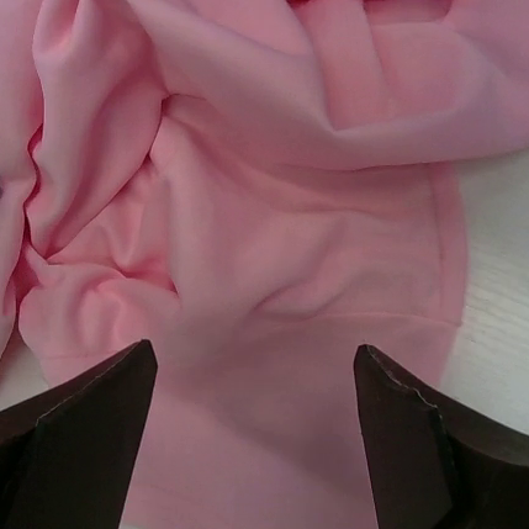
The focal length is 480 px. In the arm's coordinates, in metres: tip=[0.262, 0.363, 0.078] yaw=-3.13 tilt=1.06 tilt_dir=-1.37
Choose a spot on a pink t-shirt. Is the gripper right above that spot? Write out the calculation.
Pink t-shirt: pixel (220, 194)
Where the gripper would land: (302, 361)
Error right in the picture ≈ -0.027 m
Error up in the picture ≈ 0.066 m
Picture right, in the arm's axes = (cos(yaw), sin(yaw)) = (cos(-3.13), sin(-3.13)) = (-1.000, -0.012)
Picture up, in the arm's axes = (-sin(yaw), cos(yaw)) = (0.012, -1.000)
Move = error right × picture right + error up × picture up = -0.027 × (-1.000, -0.012) + 0.066 × (0.012, -1.000) = (0.028, -0.066) m
New position = tip + move = (0.262, 0.363) + (0.028, -0.066) = (0.290, 0.297) m
Length of the move = √(0.028² + (-0.066)²) = 0.072 m
Lined up (within 0.02 m)? 0.072 ≥ 0.02, so no
